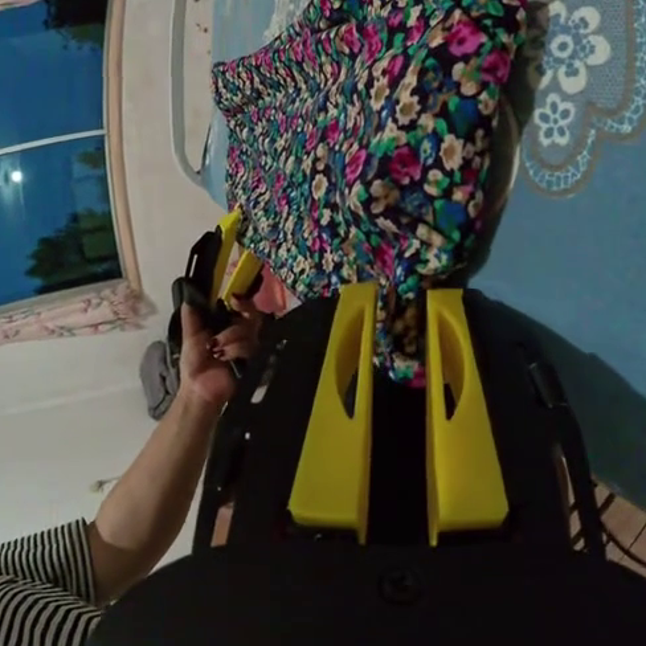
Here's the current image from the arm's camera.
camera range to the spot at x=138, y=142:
365 centimeters.
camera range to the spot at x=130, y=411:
405 centimeters.
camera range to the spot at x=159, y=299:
460 centimeters.
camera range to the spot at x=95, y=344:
435 centimeters.
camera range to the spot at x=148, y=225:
414 centimeters.
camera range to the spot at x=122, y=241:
419 centimeters.
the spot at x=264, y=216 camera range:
54 centimeters.
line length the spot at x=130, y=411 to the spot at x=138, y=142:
296 centimeters.
